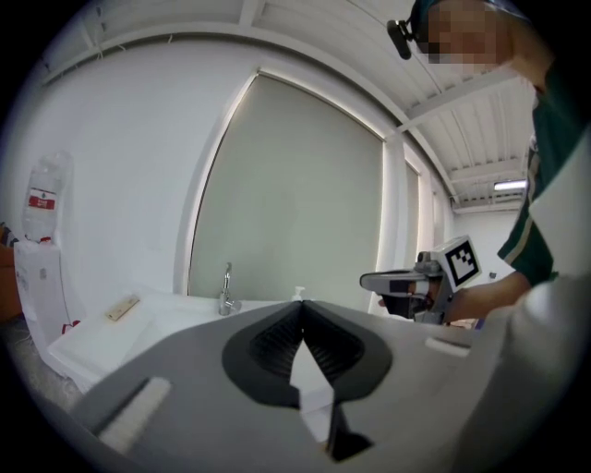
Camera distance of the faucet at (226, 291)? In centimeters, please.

approximately 54 cm

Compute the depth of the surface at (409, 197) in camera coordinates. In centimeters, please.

approximately 149 cm

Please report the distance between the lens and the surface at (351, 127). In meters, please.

approximately 1.13 m

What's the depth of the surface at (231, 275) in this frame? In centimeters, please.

approximately 74 cm

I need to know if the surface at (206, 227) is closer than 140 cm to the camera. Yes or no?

yes

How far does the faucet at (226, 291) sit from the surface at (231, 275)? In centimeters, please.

approximately 21 cm

